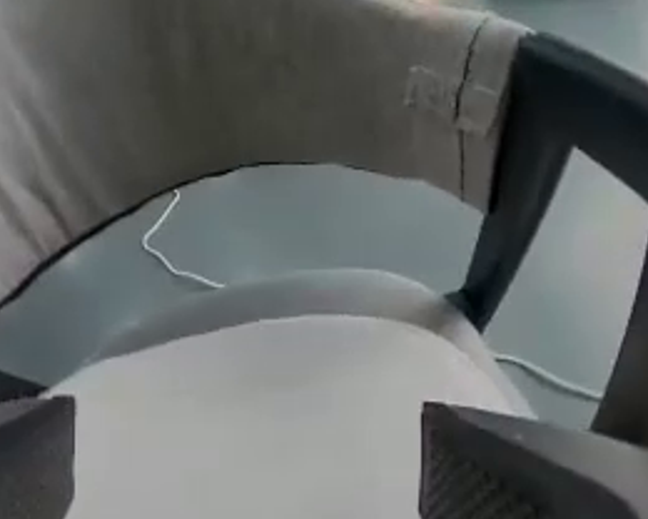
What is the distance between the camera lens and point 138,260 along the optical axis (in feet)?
3.541

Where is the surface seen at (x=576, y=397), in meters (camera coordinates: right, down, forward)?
(0.433, 0.237, 0.593)

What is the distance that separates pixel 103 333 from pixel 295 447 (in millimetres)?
900

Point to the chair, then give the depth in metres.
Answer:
(188, 66), 0.263 metres

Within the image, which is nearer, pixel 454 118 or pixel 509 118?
pixel 509 118

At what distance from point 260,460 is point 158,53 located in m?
0.320

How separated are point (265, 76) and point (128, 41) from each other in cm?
12.6

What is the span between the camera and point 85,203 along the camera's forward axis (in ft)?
1.027

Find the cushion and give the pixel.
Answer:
(262, 392)

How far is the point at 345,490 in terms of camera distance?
0.224 meters

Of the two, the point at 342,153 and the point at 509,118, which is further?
the point at 342,153

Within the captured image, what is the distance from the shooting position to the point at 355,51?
20.7cm

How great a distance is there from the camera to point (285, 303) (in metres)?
0.333

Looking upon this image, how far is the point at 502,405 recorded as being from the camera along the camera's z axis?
9.26 inches

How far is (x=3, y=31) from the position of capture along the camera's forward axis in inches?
8.60

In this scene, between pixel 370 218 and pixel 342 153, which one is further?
pixel 370 218

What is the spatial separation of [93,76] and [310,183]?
0.877 m

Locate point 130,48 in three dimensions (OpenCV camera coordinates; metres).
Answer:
(-0.156, -0.175, 0.255)

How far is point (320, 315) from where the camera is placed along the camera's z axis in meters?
0.310
